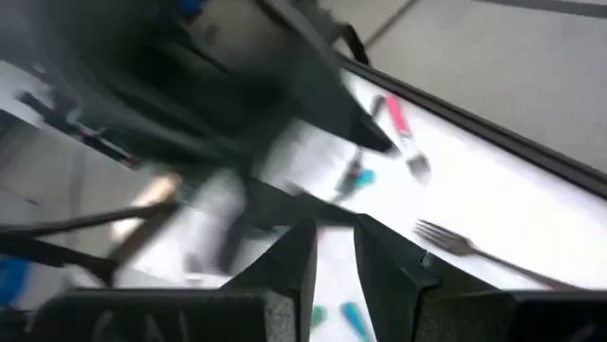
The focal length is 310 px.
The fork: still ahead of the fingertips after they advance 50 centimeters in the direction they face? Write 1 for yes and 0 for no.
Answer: 0
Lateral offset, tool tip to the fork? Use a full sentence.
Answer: Compared with the fingertips, the fork sits off to the side by 17.2 centimeters to the right.
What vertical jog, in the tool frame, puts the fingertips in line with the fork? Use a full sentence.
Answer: The up/down move of the end effector in its own frame that lines it up with the fork is 15.8 centimeters down.
